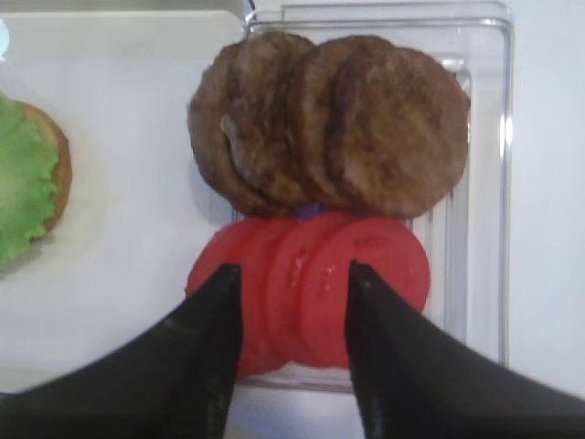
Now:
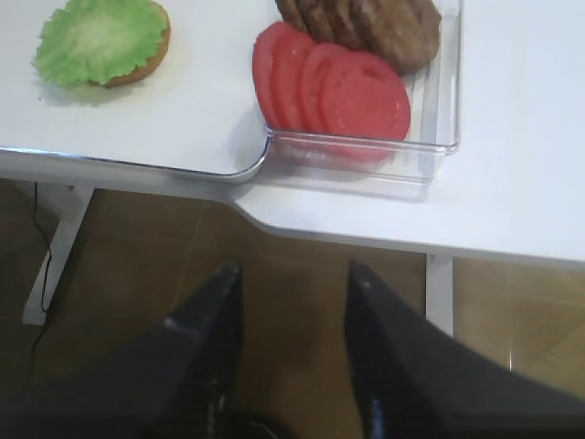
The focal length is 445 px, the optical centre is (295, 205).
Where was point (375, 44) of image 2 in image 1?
[370, 209]
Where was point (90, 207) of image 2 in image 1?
hidden
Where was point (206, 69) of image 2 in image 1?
[133, 201]
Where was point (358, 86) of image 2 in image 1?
hidden
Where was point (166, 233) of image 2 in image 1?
hidden
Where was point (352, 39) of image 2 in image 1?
[334, 201]
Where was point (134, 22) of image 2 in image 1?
[11, 153]
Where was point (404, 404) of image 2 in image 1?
on the gripper
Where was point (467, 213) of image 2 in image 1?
hidden
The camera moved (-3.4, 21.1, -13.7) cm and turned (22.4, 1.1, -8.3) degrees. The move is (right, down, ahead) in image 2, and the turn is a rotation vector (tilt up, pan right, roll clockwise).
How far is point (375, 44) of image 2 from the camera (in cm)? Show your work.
Same point in image 1: (370, 209)
Lens distortion: small
Corrected for the turn = (370, 209) rotated by (-22.4, -1.1, 8.3) degrees = (353, 404)
Shift in y = 404 − 44 = 360 px
Pixels from centre = 404 − 205 = 199 px
Depth = (focal length × move down − pixels from centre × move ahead) ÷ shift = (445 × 21.1 − 199 × (-13.7)) ÷ 360 = (9389.5 − (-2726.3)) ÷ 360 = 12115.8 ÷ 360 = 33.7 cm
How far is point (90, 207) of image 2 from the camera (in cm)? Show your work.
Same point in image 1: hidden, so can't triangulate
Depth ≈ 124.0 cm
